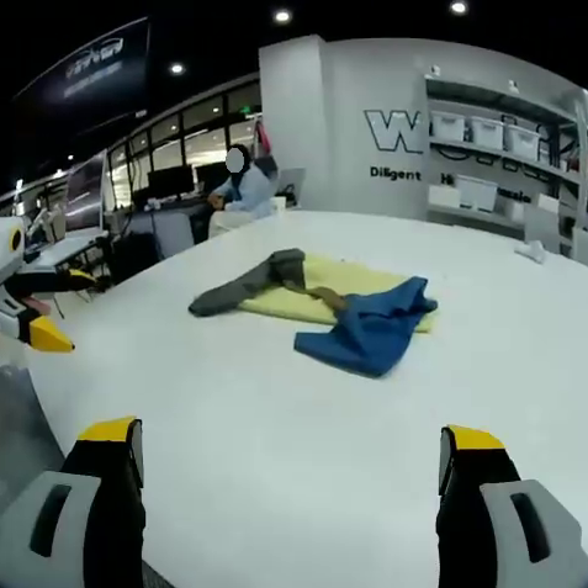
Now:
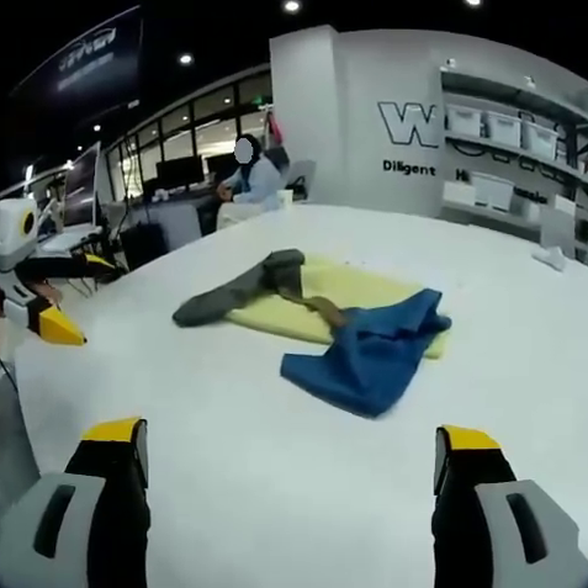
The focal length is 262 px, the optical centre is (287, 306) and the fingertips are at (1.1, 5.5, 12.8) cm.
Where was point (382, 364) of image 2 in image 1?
[381, 336]
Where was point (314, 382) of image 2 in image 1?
[324, 353]
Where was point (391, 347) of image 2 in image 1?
[387, 323]
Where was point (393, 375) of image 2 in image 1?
[391, 345]
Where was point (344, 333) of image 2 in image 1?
[346, 314]
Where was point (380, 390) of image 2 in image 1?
[380, 355]
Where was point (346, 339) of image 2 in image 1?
[348, 319]
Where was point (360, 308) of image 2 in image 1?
[358, 295]
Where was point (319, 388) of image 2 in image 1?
[328, 357]
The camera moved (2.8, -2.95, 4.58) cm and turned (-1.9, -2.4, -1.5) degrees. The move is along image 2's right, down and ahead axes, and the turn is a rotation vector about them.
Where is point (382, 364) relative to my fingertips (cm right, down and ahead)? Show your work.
In image 1: (381, 336)
Lens distortion: small
Without the rotation = (381, 336) rotated by (1.9, 2.4, 1.5) degrees = (393, 330)
Parallax in y = 330 - 364 = -34 px
Pixels from centre = 330 - 306 = 24 px
Depth = (focal length * move down - pixels from centre * move ahead) / parallax = (262 * (-2.95) - 24 * 4.58) / (-34) = (-772.9 - 109.92) / (-34) = -882.82 / (-34) = 26.0 cm
Right of the camera ~ 10.2 cm
Down from the camera ~ 6.1 cm
From the fingertips = (right, down, depth) - fingertips = (10.2, 6.1, 26.0) - (1.1, 5.5, 12.8) = (9.1, 0.6, 13.2) cm
Would the fingertips close on that exact spot? no
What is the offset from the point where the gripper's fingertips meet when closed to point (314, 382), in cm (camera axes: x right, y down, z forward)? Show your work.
In image 1: (324, 353)
Lens distortion: small
Without the rotation = (324, 353) rotated by (1.9, 2.4, 1.5) degrees = (334, 345)
Parallax in y = 345 - 382 = -37 px
Pixels from centre = 345 - 306 = 39 px
Depth = (focal length * move down - pixels from centre * move ahead) / parallax = (262 * (-2.95) - 39 * 4.58) / (-37) = (-772.9 - 178.62) / (-37) = -951.52 / (-37) = 25.7 cm
Right of the camera ~ 2.8 cm
Down from the camera ~ 7.7 cm
From the fingertips = (right, down, depth) - fingertips = (2.8, 7.7, 25.7) - (1.1, 5.5, 12.8) = (1.7, 2.2, 12.9) cm
Would the fingertips close on that exact spot? no
